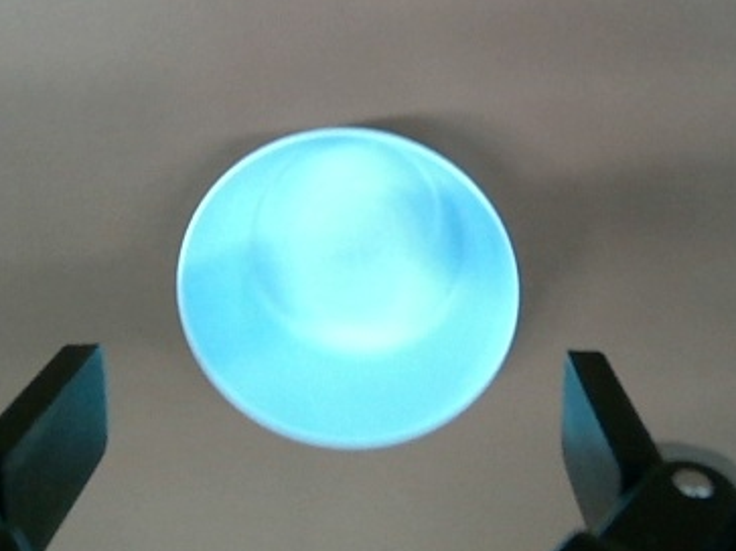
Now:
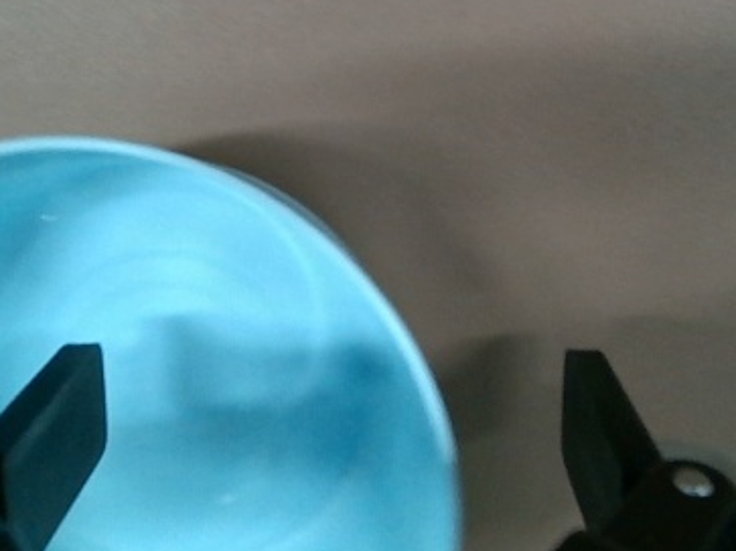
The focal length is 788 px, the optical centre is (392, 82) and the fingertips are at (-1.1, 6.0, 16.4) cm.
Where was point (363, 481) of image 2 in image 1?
[467, 280]
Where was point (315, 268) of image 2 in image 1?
[431, 174]
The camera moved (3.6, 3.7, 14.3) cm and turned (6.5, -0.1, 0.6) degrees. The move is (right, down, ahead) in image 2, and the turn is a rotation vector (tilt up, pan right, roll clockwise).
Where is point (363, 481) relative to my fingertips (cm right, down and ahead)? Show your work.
Same point in image 1: (467, 280)
Lens distortion: small
Without the rotation = (467, 280) rotated by (-6.5, 0.1, -0.6) degrees = (474, 377)
Parallax in x = 474 - 363 = 111 px
Pixels from centre = 474 - 392 = 82 px
Depth = (focal length * move right - pixels from centre * move ahead) / parallax = (788 * 3.6 - 82 * 14.3) / 111 = (2836.8 - 1172.6) / 111 = 1664.2 / 111 = 15.0 cm
Right of the camera = (x - centre x) * depth / focal length = (363 - 392) * 15.0 / 788 = -0.6 cm
Down from the camera = (y - centre y) * depth / focal length = (481 - 82) * 15.0 / 788 = 7.6 cm
Offset = (right, down, depth) - fingertips = (-0.6, 7.6, 15.0) - (-1.1, 6.0, 16.4) = (0.5, 1.6, -1.4) cm
Is that point where the fingertips would close? maybe
